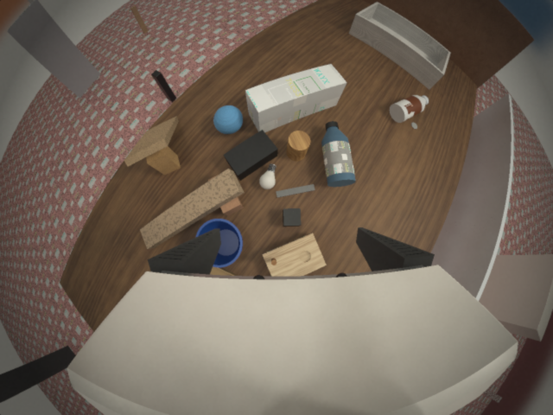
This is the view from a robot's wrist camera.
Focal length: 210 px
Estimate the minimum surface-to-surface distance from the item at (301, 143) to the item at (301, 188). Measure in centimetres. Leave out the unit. 5.9
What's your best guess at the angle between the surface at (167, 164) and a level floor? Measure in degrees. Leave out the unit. 90
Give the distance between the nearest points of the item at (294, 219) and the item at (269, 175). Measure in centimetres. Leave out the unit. 5.1
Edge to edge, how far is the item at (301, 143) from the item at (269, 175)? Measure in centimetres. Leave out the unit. 3.9
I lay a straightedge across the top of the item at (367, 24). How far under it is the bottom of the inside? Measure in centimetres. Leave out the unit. 8.4
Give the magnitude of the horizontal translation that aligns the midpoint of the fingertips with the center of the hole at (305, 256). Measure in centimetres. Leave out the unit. 6.5
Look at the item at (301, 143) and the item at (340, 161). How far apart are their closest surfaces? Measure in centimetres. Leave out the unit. 3.2
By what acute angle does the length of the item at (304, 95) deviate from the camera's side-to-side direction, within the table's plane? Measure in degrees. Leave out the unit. 27
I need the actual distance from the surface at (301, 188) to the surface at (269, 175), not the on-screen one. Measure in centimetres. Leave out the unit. 7.8
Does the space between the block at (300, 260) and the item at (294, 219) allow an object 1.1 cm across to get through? Yep
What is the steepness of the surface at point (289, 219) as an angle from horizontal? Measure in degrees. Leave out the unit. 0
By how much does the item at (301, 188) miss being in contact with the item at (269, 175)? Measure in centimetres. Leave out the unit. 1.2
